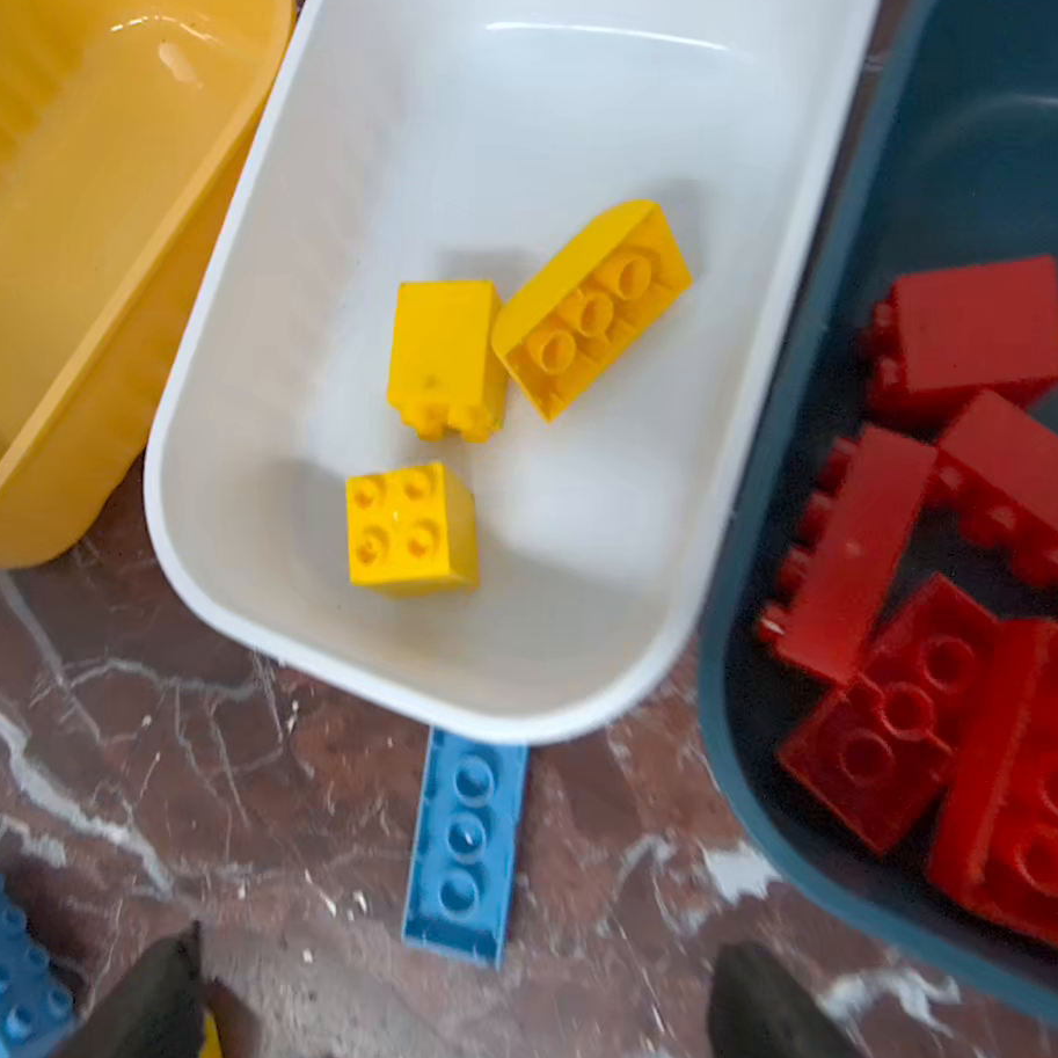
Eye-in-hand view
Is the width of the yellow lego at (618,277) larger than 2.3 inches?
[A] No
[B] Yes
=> A
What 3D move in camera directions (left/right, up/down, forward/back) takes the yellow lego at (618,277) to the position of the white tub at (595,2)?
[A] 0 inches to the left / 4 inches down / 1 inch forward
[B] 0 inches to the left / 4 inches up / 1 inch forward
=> B
